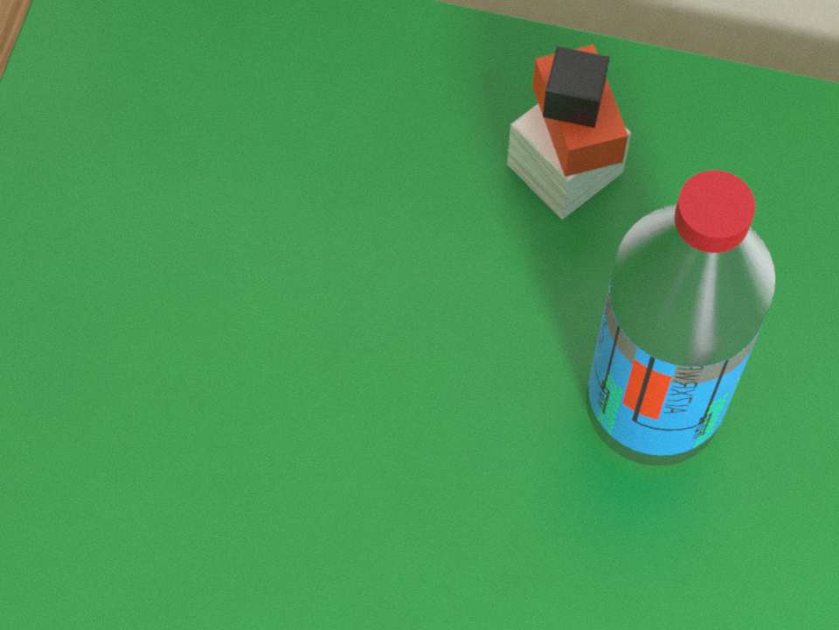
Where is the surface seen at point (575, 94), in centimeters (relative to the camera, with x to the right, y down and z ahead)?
(7.4, -10.5, 85.3)

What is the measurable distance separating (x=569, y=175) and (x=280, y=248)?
6.06 inches

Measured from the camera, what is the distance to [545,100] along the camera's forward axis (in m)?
0.862

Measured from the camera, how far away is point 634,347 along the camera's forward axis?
77.0 centimetres

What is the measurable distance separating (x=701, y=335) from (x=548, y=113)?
0.177 metres

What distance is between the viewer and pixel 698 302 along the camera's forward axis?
2.398 feet

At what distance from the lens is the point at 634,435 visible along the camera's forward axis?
84.7cm

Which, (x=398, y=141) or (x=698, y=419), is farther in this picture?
(x=398, y=141)

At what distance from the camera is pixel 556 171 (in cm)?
89.9

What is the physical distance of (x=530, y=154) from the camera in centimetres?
91.1

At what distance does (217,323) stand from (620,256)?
0.241 meters

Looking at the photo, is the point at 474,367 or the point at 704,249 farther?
the point at 474,367

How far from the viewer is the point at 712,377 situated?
77.9 centimetres

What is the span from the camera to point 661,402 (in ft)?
2.634

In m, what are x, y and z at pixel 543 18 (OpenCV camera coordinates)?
(0.076, -0.181, 1.100)

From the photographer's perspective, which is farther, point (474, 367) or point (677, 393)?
point (474, 367)

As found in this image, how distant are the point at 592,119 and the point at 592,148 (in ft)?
0.049

